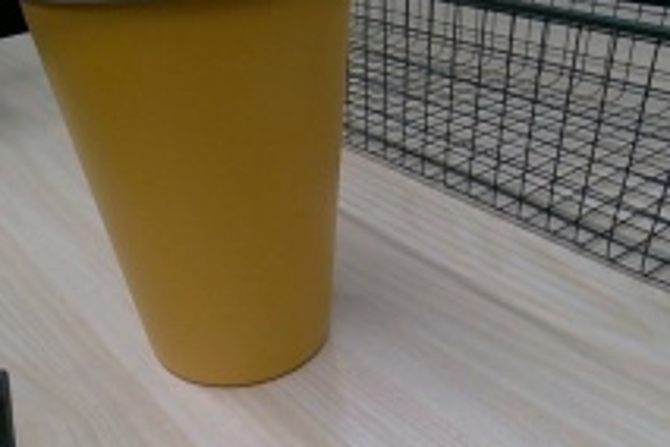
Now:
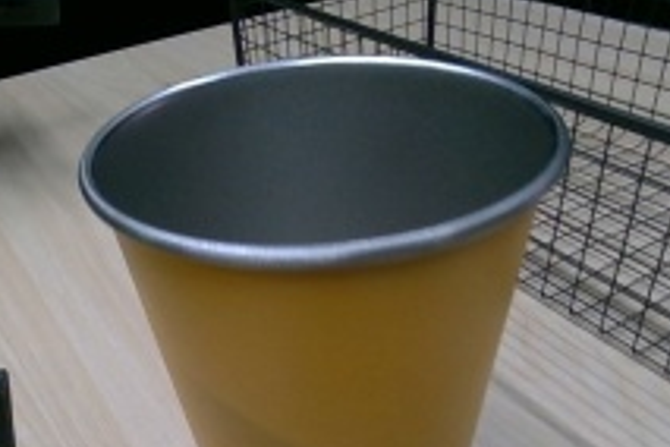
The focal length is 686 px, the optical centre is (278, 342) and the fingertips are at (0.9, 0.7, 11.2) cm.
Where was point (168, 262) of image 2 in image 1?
[63, 11]
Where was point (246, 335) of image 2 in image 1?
[131, 74]
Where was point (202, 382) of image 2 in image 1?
[103, 139]
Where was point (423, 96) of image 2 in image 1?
out of view
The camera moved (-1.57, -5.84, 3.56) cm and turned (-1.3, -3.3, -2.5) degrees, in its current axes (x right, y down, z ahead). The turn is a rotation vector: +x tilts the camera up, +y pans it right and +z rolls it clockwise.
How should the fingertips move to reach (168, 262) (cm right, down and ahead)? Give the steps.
Same point in image 1: (63, 11)
Lens distortion: small
Without the rotation = (63, 11) rotated by (1.3, 3.3, 2.5) degrees = (118, -11)
Disparity in y = -11 - 262 = -273 px
Pixels from centre = -11 - 342 = -353 px
Depth = (focal length * move down - pixels from centre * move ahead) / disparity = (686 * (-5.84) - (-353) * 3.56) / (-273) = (-4006.24 - (-1256.68)) / (-273) = -2749.56 / (-273) = 10.1 cm
Right of the camera = (x - centre x) * depth / focal length = (168 - 278) * 10.1 / 686 = -1.6 cm
Down from the camera = (y - centre y) * depth / focal length = (262 - 342) * 10.1 / 686 = -1.2 cm
Offset = (right, down, depth) - fingertips = (-1.6, -1.2, 10.1) - (0.9, 0.7, 11.2) = (-2.5, -1.9, -1.1) cm
Between the fingers? no
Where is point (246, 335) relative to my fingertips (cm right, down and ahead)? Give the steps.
Same point in image 1: (131, 74)
Lens distortion: small
Without the rotation = (131, 74) rotated by (1.3, 3.3, 2.5) degrees = (183, 53)
Disparity in y = 53 - 335 = -282 px
Pixels from centre = 53 - 342 = -289 px
Depth = (focal length * move down - pixels from centre * move ahead) / disparity = (686 * (-5.84) - (-289) * 3.56) / (-282) = (-4006.24 - (-1028.84)) / (-282) = -2977.4 / (-282) = 10.6 cm
Right of the camera = (x - centre x) * depth / focal length = (246 - 278) * 10.6 / 686 = -0.5 cm
Down from the camera = (y - centre y) * depth / focal length = (335 - 342) * 10.6 / 686 = -0.1 cm
Offset = (right, down, depth) - fingertips = (-0.5, -0.1, 10.6) - (0.9, 0.7, 11.2) = (-1.4, -0.8, -0.6) cm
Between the fingers? yes
